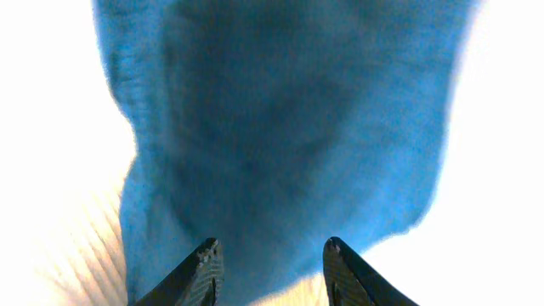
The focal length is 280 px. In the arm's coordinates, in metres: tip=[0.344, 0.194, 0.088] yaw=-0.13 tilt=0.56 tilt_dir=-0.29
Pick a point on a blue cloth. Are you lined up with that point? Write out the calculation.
Blue cloth: at (280, 127)
Where the gripper would land: (183, 132)
Offset right in the image ≈ 0.065 m
Offset up in the image ≈ -0.008 m
Image right, in the arm's axes = (cos(yaw), sin(yaw)) = (cos(-0.13), sin(-0.13)) = (0.992, -0.130)
Image up, in the arm's axes = (-sin(yaw), cos(yaw)) = (0.130, 0.992)
Move = offset right × image right + offset up × image up = 0.065 × (0.992, -0.130) + (-0.008) × (0.130, 0.992) = (0.063, -0.016) m
New position = tip + move = (0.344, 0.194) + (0.063, -0.016) = (0.407, 0.178) m
Length of the move = √(0.063² + (-0.016)²) = 0.065 m
Lined up (within 0.02 m)? 0.065 ≥ 0.02, so no
